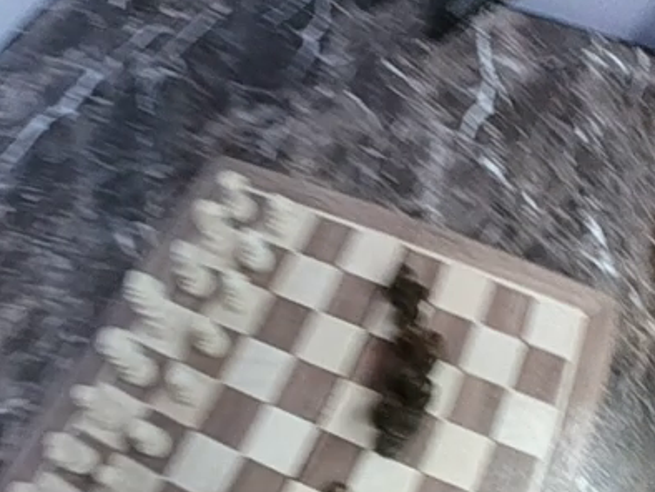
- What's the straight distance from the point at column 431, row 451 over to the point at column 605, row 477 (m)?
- Straight line: 0.117 m.
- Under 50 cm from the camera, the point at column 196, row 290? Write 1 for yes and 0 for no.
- 1
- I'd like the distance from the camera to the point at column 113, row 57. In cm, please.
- 49.6 cm, roughly.
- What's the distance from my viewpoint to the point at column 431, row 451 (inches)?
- Roughly 11.1 in from the viewpoint.
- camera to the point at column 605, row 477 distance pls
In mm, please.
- Its depth is about 294 mm.
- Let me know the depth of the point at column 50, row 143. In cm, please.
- 43.5 cm or so.
